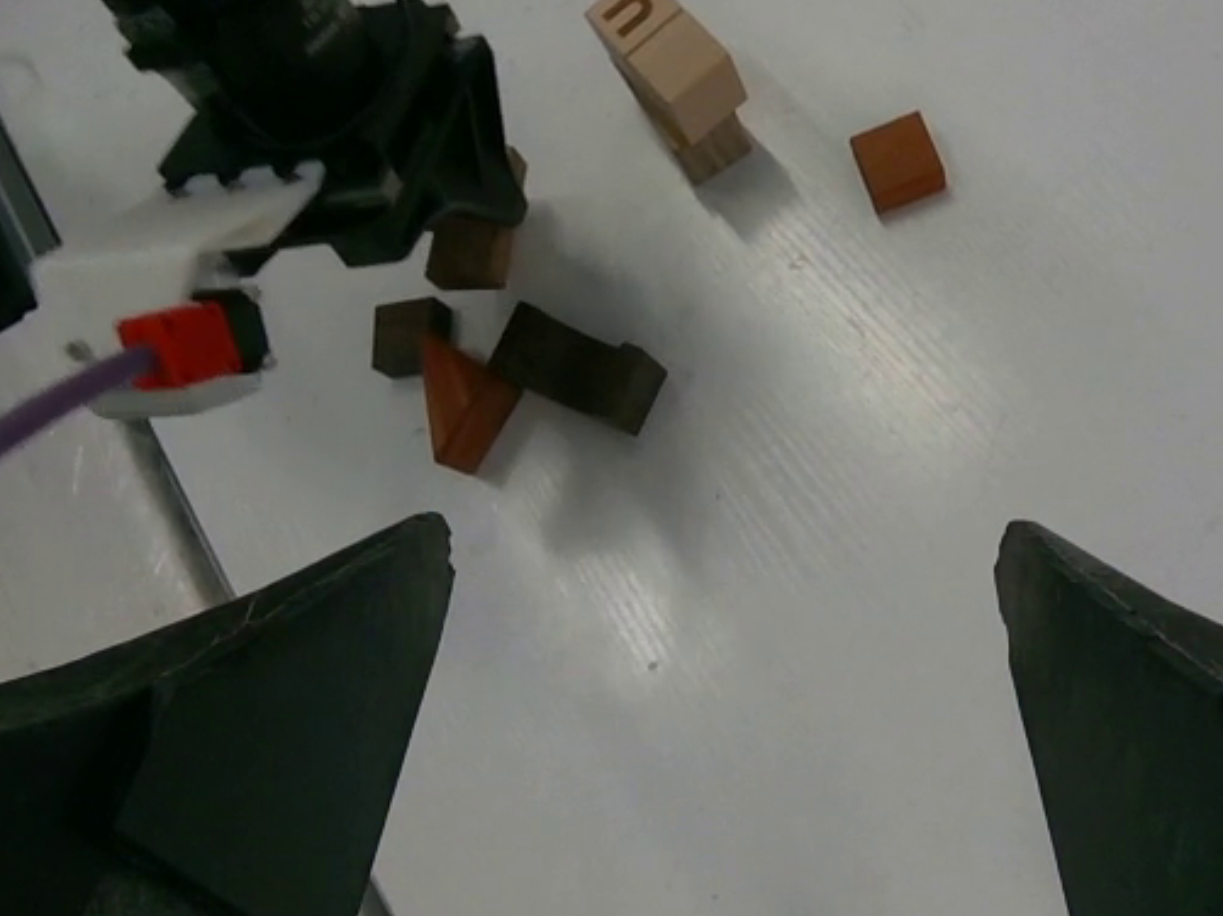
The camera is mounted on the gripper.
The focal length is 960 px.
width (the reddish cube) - 3.0 cm
